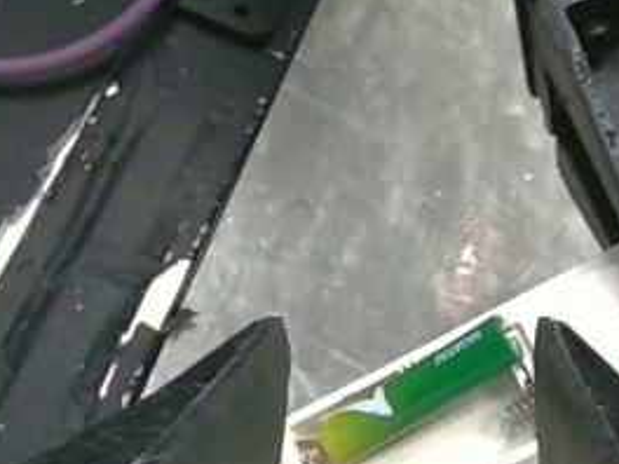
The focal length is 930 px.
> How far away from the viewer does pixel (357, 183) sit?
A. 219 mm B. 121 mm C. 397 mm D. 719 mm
C
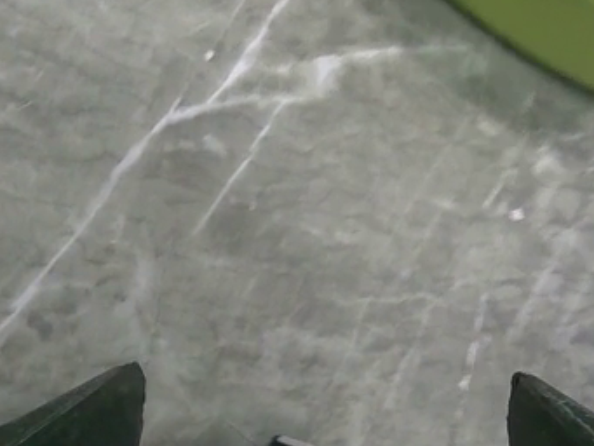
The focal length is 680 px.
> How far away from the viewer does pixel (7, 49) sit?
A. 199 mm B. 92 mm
A
